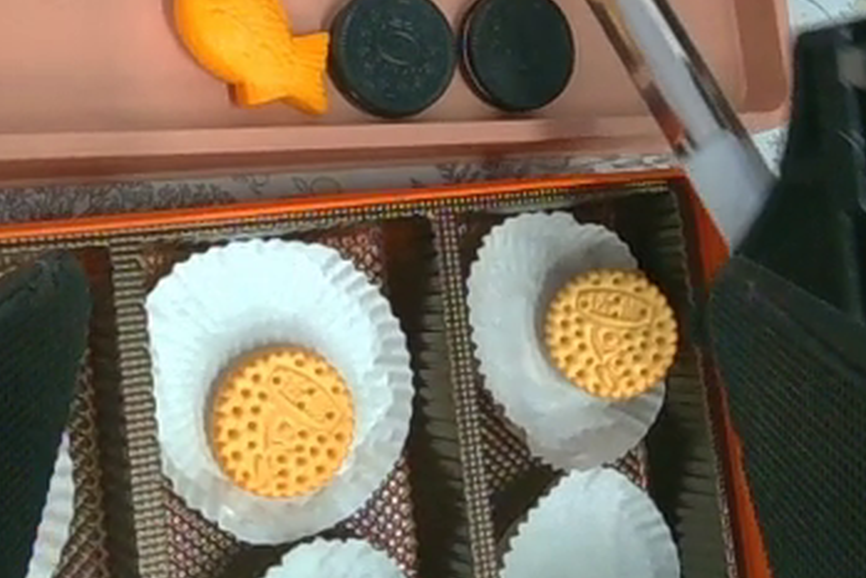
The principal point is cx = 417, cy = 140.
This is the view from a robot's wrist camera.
(1) how far is the orange cookie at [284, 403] from the camera along each axis (x right, y down, z forward)? give three numbers in millimetres.
Solution: [-43, 86, 348]
